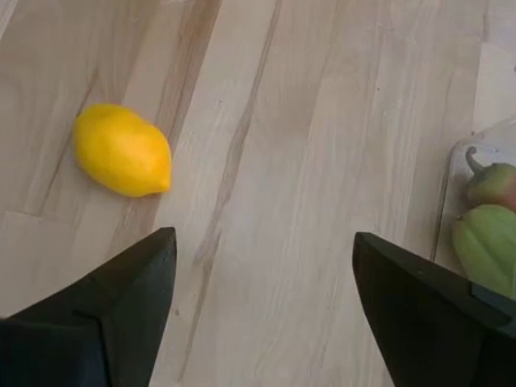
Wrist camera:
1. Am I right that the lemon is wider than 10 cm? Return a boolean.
false
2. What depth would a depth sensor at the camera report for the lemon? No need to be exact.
Looks like 22 cm.
